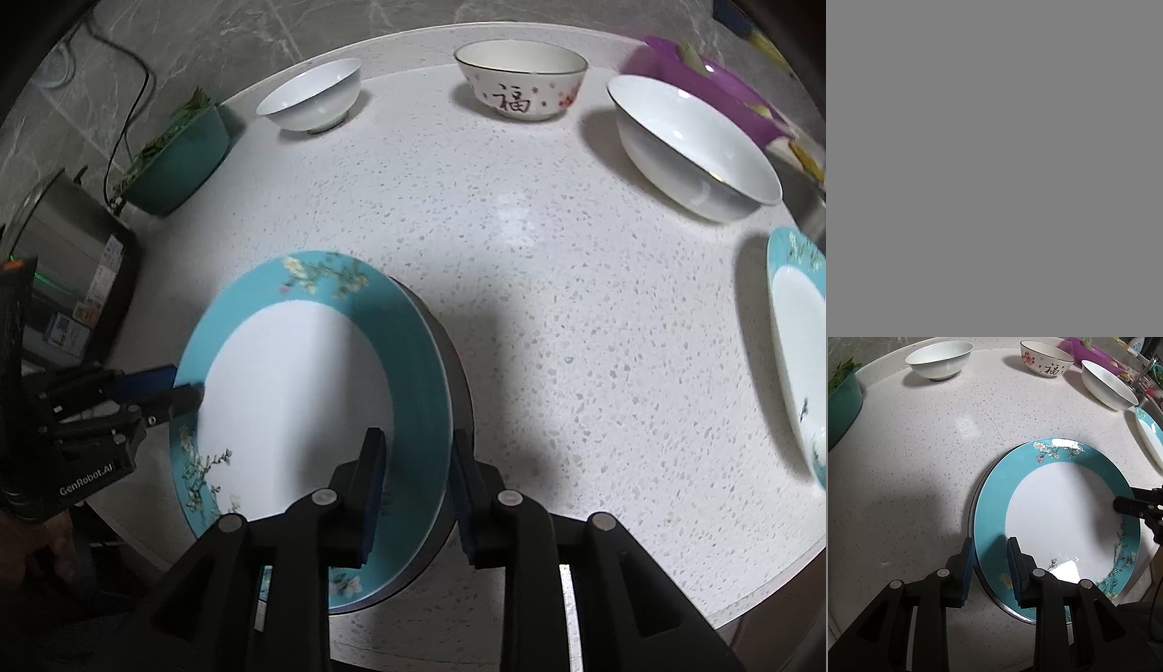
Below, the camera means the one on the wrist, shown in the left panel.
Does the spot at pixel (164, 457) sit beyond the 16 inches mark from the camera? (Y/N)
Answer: N
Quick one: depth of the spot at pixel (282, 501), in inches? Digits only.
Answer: 5.2
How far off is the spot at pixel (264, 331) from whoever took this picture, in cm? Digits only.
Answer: 16.6
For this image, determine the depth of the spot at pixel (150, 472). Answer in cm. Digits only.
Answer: 16.8
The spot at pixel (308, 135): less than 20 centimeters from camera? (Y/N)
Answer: N
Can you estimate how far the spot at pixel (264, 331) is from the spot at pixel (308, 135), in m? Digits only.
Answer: 0.253
